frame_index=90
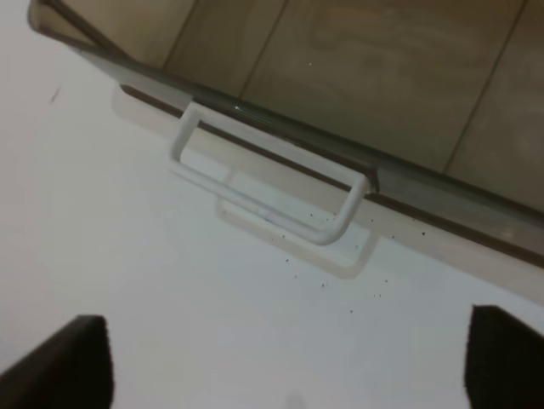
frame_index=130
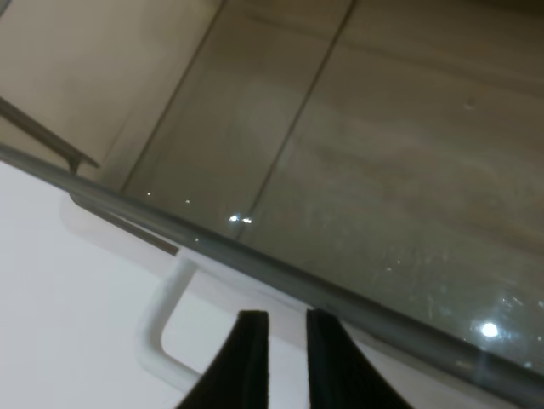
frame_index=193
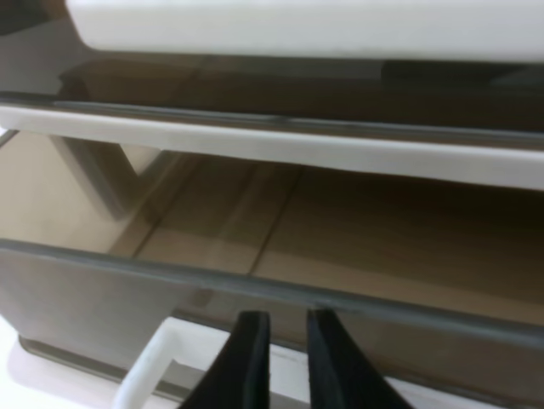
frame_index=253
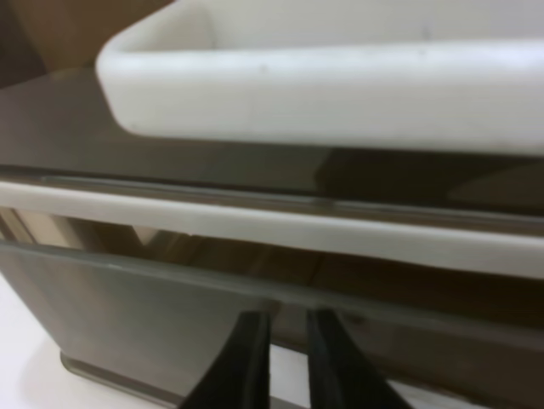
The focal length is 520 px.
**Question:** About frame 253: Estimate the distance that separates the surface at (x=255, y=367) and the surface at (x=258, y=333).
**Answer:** They're about 0.013 metres apart.

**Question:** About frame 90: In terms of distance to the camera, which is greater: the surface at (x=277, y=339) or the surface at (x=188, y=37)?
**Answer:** The surface at (x=188, y=37) is the farther one.

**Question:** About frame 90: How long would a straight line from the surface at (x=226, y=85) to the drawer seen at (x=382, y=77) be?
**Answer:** Straight line: 0.105 metres.

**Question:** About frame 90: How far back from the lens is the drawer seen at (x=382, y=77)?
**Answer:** 0.308 metres or so.

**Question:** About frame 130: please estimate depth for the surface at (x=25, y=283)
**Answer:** I'd say 0.268 metres.

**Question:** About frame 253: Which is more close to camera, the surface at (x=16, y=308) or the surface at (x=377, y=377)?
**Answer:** Closer: the surface at (x=377, y=377)

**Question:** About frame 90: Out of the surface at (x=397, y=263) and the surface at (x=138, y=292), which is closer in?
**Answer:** Looks like the surface at (x=397, y=263).

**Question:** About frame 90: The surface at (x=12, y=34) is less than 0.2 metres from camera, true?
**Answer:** no

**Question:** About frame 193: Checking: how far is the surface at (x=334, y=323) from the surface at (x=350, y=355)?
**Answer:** Approximately 0.013 metres.

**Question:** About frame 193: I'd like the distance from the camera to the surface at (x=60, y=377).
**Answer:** About 0.232 metres from the camera.

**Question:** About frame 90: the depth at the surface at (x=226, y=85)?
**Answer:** Its depth is about 0.350 metres.

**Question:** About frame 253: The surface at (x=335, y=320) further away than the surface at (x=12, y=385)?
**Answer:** no

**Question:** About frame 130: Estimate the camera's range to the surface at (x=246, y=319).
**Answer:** I'd estimate 0.111 metres.

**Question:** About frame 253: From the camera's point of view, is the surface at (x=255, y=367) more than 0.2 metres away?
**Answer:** no

